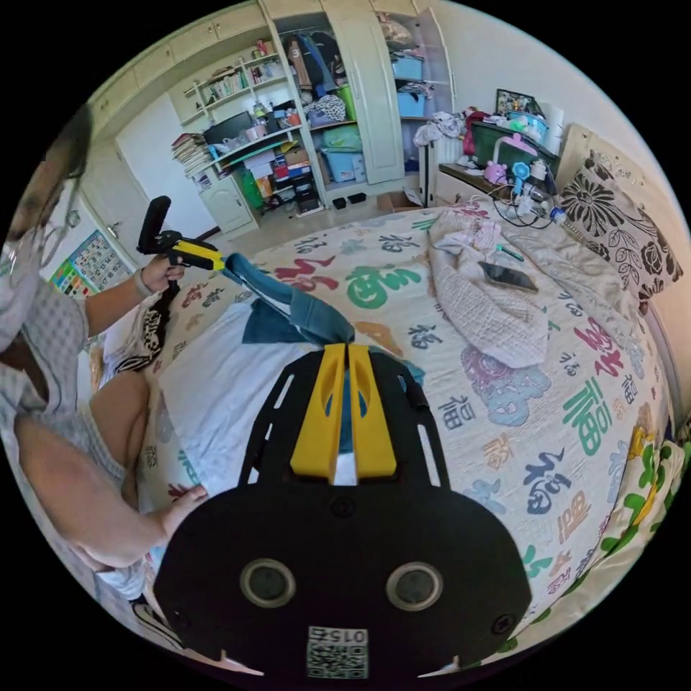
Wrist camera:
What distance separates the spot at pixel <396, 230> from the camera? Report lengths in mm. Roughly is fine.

Maybe 507 mm.

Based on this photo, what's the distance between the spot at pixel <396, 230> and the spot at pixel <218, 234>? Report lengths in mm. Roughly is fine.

It comes to 2373 mm.

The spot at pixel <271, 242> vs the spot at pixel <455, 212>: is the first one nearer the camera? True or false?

False

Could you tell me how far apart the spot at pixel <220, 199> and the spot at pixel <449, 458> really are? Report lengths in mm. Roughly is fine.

Looks like 2171 mm.

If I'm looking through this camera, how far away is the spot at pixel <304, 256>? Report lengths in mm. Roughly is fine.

Close to 510 mm.

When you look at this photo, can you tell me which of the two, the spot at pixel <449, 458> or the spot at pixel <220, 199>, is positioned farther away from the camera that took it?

The spot at pixel <220, 199>.

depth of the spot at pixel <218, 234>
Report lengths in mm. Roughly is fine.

It's 1861 mm away.

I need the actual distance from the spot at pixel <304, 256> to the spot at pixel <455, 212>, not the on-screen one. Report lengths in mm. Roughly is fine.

Roughly 482 mm.

